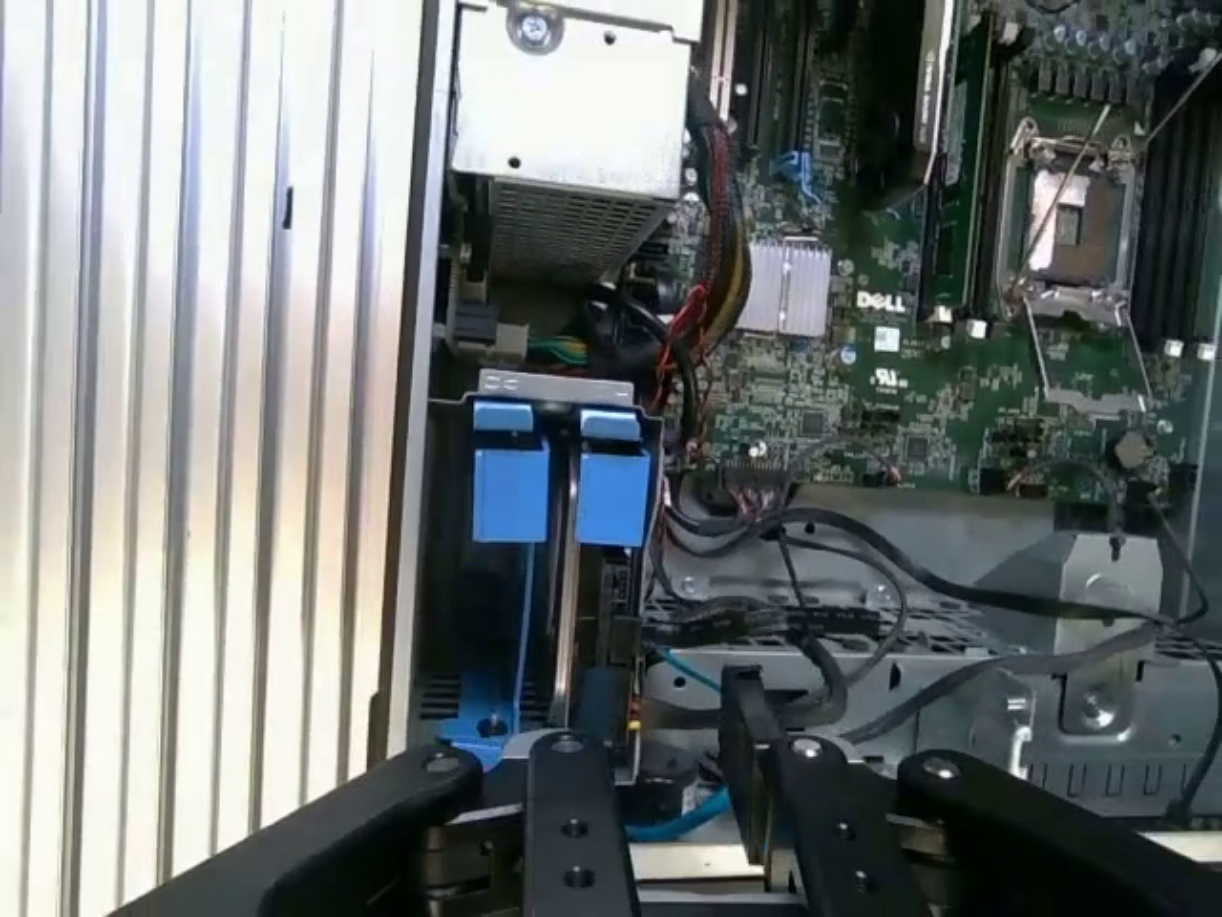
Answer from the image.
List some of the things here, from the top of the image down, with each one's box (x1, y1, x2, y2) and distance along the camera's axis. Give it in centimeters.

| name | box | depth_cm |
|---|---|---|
| green motherboard | [687, 0, 1212, 495] | 37.8 |
| silver heat sink | [451, 0, 703, 285] | 20.0 |
| black memory slot | [970, 63, 1010, 319] | 37.1 |
| black memory slot | [1132, 76, 1222, 348] | 39.2 |
| blue cable | [773, 151, 821, 203] | 34.8 |
| metal CPU socket | [1025, 162, 1132, 287] | 38.7 |
| silver heat sink | [737, 239, 832, 338] | 35.4 |
| black cable | [590, 285, 699, 443] | 27.9 |
| black cable | [668, 504, 750, 539] | 35.7 |
| black cable | [787, 537, 911, 688] | 30.2 |
| black cable | [779, 632, 848, 728] | 27.7 |
| blue cable | [626, 789, 729, 842] | 22.6 |

